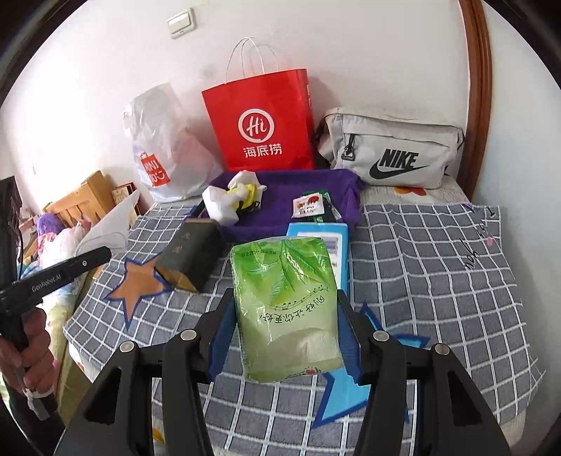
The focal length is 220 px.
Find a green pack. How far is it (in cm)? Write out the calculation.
Location: (285, 288)
Edges: (237, 314), (336, 302)
Apparent size = √((336 − 237)² + (314 − 302)²) = 100 px
Physical size ≈ 4.9 cm
Depth = focal length × physical size ÷ apparent size = 220 × 4.9 ÷ 100 = 10.8 cm
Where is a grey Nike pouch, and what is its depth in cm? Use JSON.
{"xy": [384, 149], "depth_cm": 40.2}
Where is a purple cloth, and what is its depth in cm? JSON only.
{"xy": [269, 220], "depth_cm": 42.5}
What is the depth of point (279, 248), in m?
0.12
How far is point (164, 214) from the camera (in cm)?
52.5
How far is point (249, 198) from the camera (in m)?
0.43
